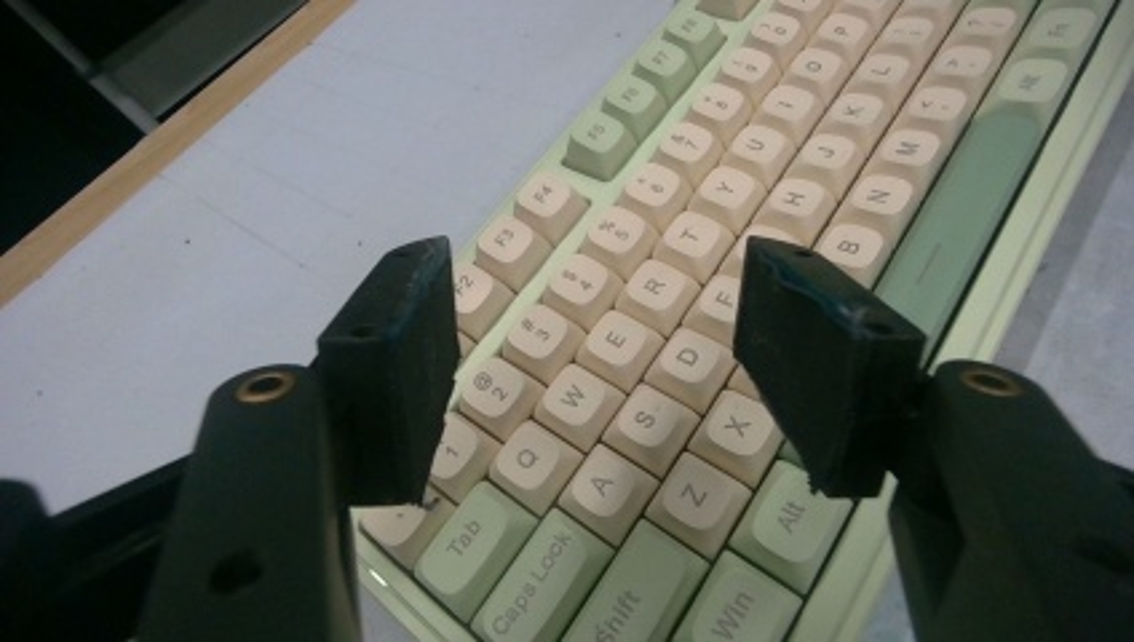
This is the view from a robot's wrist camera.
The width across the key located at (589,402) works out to 1.7 cm.
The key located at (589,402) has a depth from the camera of 14.4 cm.
